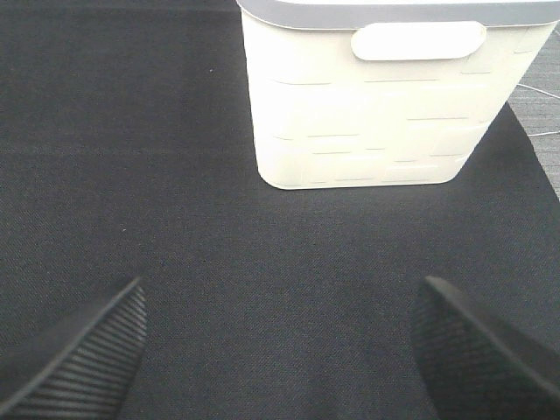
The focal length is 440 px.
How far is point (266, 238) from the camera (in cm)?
39.6
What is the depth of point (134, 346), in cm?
10.7
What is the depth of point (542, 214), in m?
0.425
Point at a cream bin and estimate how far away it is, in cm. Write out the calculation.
Pixel: (376, 97)
Endpoints: (249, 94), (509, 94)
Size in pixels = 509 − 249 = 260 px
Physical size ≈ 20.2 cm
Distance = focal length × physical size ÷ size in pixels = 440 × 20.2 ÷ 260 = 34.2 cm
